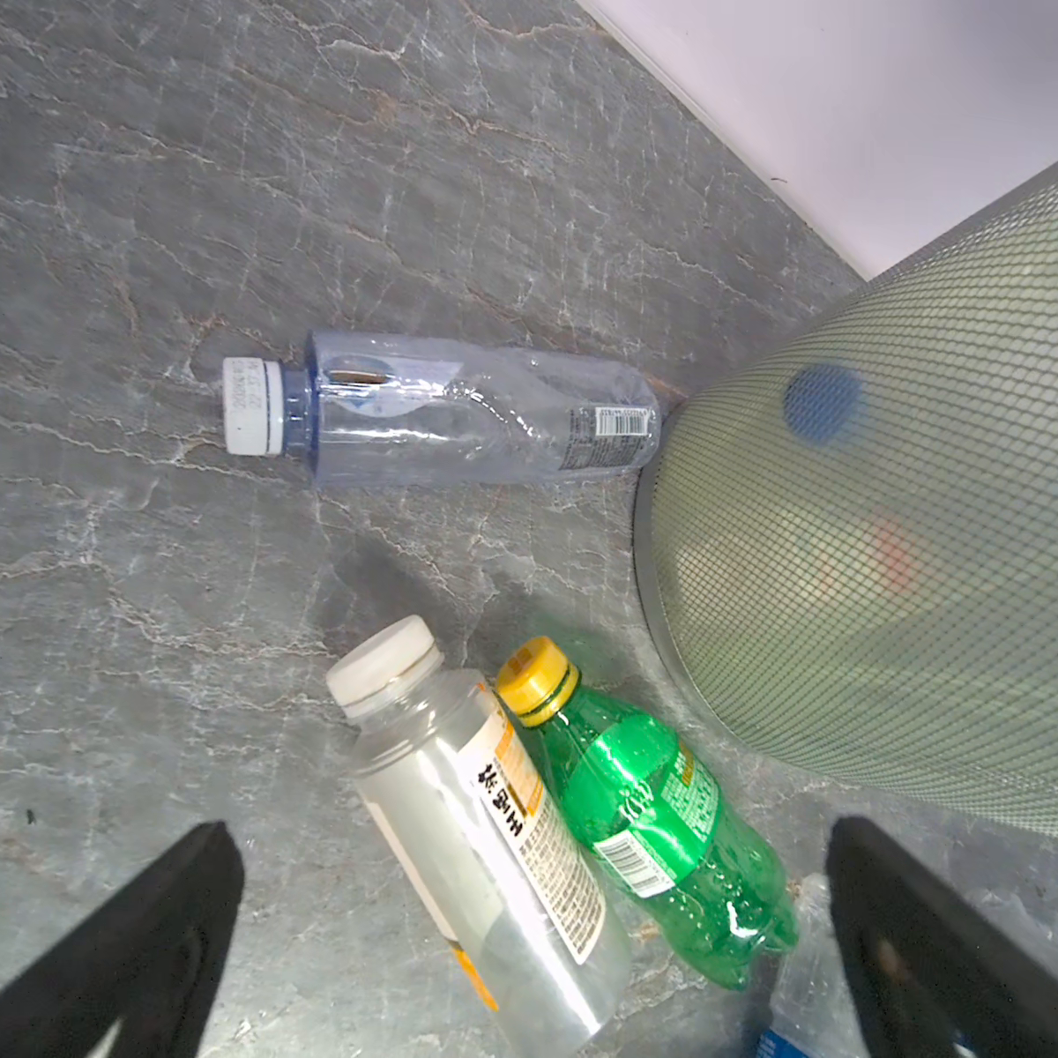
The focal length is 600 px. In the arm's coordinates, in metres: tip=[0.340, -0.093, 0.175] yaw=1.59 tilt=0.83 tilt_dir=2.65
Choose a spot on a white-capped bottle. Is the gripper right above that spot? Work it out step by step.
White-capped bottle: at (465, 813)
Going straight down, the gripper lands at: (317, 752)
Gap right in the picture ≈ 0.038 m
Gap up in the picture ≈ -0.014 m
Picture right, in the arm's axes = (cos(yaw), sin(yaw)) = (cos(1.59), sin(1.59)) = (-0.019, 1.000)
Picture up, in the arm's axes = (-sin(yaw), cos(yaw)) = (-1.000, -0.019)
Move = gap right × picture right + gap up × picture up = 0.038 × (-0.019, 1.000) + (-0.014) × (-1.000, -0.019) = (0.013, 0.038) m
Goal = tip + move = (0.340, -0.093) + (0.013, 0.038) = (0.353, -0.055) m
Length of the move = √(0.013² + 0.038²) = 0.040 m
Lined up (within 0.02 m)? 0.040 ≥ 0.02, so no
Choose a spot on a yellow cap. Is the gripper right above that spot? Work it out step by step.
Yellow cap: at (536, 677)
Going straight down, the gripper lands at: (317, 752)
Gap right in the picture ≈ 0.073 m
Gap up in the picture ≈ 0.027 m
Picture right, in the arm's axes = (cos(yaw), sin(yaw)) = (cos(1.59), sin(1.59)) = (-0.019, 1.000)
Picture up, in the arm's axes = (-sin(yaw), cos(yaw)) = (-1.000, -0.019)
Move = gap right × picture right + gap up × picture up = 0.073 × (-0.019, 1.000) + 0.027 × (-1.000, -0.019) = (-0.028, 0.072) m
Goal = tip + move = (0.340, -0.093) + (-0.028, 0.072) = (0.312, -0.021) m
Length of the move = √((-0.028)² + 0.072²) = 0.077 m
Lined up (within 0.02 m)? 0.077 ≥ 0.02, so no
